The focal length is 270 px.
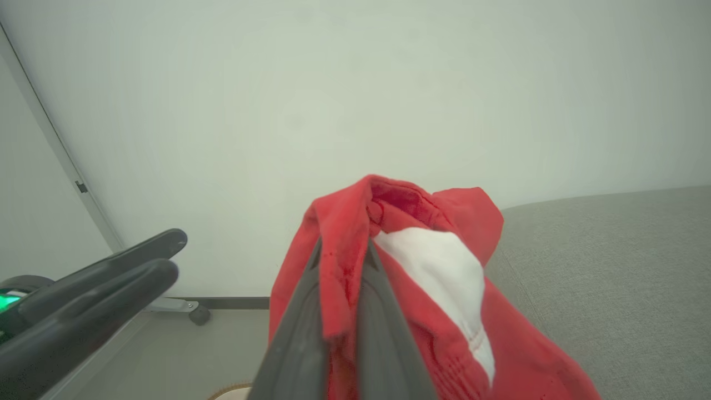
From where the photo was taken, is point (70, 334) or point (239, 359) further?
point (239, 359)

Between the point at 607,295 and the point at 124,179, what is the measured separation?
3.444 feet

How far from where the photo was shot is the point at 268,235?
75.2 cm

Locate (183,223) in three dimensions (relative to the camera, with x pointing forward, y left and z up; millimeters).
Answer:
(785, 500, -11)

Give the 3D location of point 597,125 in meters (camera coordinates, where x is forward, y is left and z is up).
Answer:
(0.474, -0.434, 0.168)

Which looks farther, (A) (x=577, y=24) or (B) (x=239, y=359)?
(B) (x=239, y=359)

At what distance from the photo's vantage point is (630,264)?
0.309 m

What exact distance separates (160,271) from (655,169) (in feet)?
2.460

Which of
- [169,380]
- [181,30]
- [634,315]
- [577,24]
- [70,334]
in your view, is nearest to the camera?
[70,334]

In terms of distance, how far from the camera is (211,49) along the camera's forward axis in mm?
543

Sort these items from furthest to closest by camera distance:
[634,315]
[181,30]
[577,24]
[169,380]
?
[169,380] > [181,30] > [577,24] > [634,315]

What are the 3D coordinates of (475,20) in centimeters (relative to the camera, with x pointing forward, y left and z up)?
(44.1, -19.7, 32.8)

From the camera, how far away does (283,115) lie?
585 mm

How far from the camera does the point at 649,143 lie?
467mm

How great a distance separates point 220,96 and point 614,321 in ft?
2.433

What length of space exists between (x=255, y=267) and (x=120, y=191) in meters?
0.444

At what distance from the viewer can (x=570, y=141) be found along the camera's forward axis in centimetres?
49.6

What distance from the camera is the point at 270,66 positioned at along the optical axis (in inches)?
21.22

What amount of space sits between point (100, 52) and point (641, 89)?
108.0 centimetres

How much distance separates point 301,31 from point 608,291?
23.90 inches

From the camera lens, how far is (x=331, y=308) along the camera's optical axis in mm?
66

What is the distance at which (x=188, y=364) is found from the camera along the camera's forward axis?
75.6 centimetres

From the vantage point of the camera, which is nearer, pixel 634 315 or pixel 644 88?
pixel 634 315
